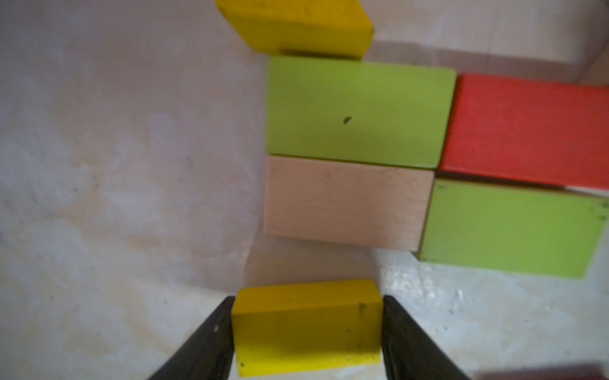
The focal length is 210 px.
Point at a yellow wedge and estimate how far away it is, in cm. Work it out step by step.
Location: (296, 27)
Edge pixels: (234, 29), (373, 29)
Size in the image = 373 - 234 = 139 px
Actual size: about 4.0 cm
Distance = focal length * actual size / size in the image = 210 * 4.0 / 139 = 6.0 cm
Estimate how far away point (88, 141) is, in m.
0.10
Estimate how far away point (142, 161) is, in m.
0.10
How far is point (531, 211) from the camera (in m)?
0.07
